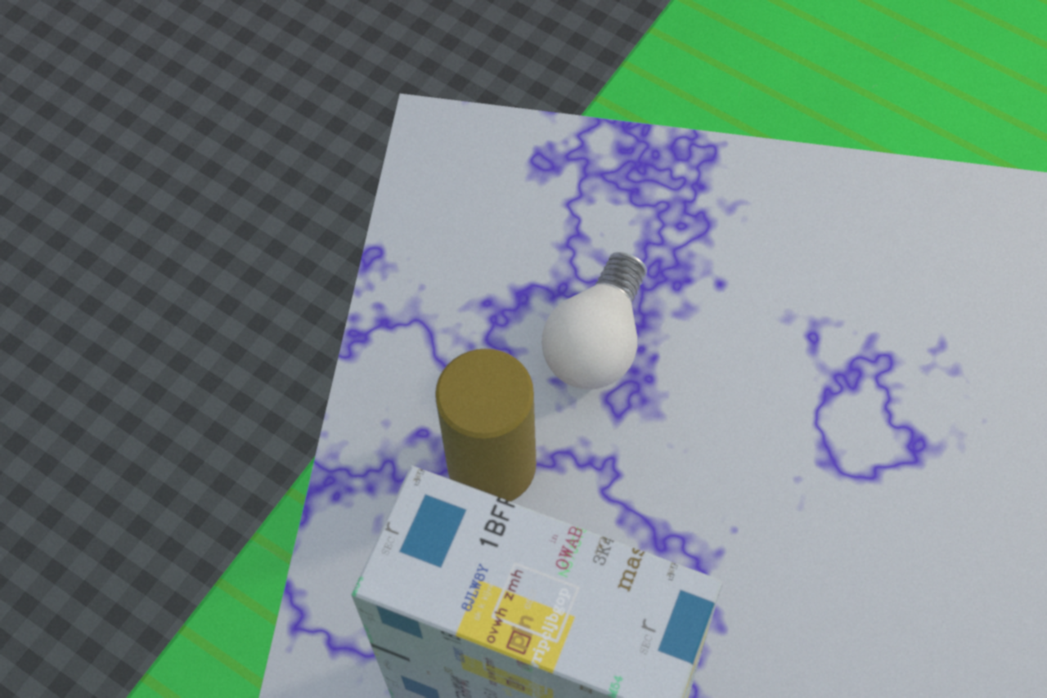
In the real scene, the cylinder at (487, 422) and the bulb at (596, 328) are separated by 7 cm, point to point.
The scene depth at the spot at (462, 695) is 50 cm.
The actual distance between the spot at (462, 695) and the spot at (568, 350) is close to 17 cm.
The cylinder at (487, 422) appears at a camera distance of 56 cm.
